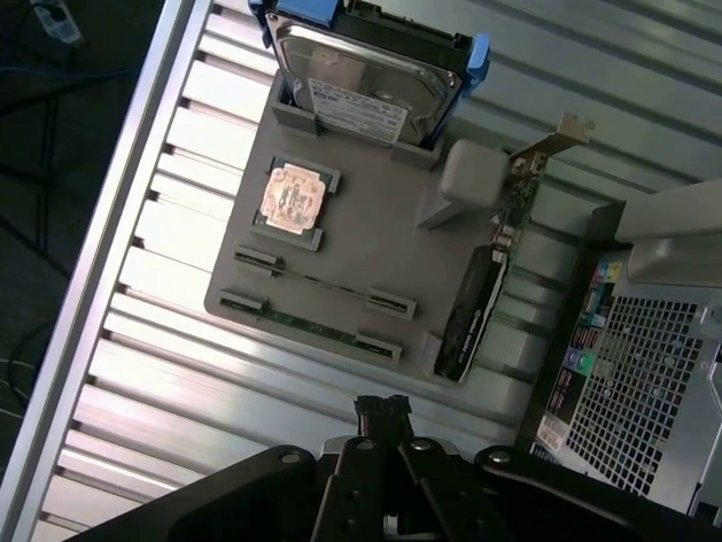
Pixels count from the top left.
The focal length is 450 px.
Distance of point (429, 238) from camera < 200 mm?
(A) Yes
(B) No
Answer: B
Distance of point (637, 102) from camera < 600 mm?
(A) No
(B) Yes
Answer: B
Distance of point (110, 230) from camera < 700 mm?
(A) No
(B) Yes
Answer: B
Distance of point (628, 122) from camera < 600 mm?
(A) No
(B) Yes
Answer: B
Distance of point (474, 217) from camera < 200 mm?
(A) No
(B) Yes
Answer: A
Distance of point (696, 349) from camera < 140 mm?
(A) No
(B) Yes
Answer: A
